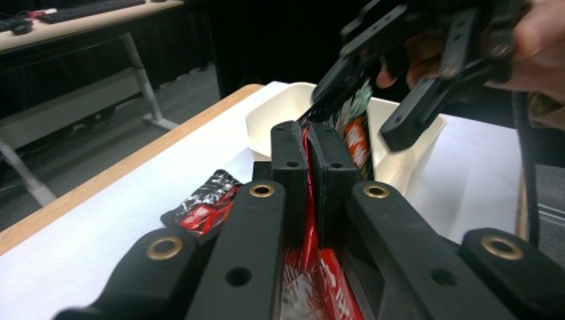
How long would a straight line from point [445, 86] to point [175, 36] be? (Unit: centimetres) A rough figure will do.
262 cm
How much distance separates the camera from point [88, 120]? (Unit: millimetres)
2003 mm
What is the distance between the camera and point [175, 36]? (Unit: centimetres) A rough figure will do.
238 cm
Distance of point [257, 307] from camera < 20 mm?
nope
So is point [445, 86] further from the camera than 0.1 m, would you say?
yep
